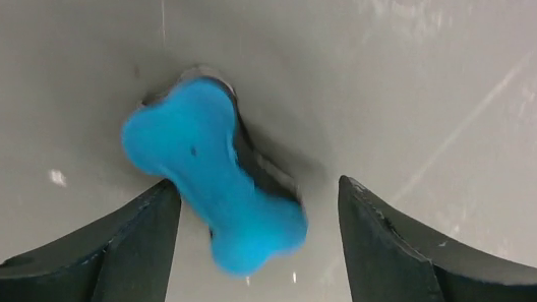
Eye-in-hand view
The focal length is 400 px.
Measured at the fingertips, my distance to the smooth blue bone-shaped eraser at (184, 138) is 40 mm.
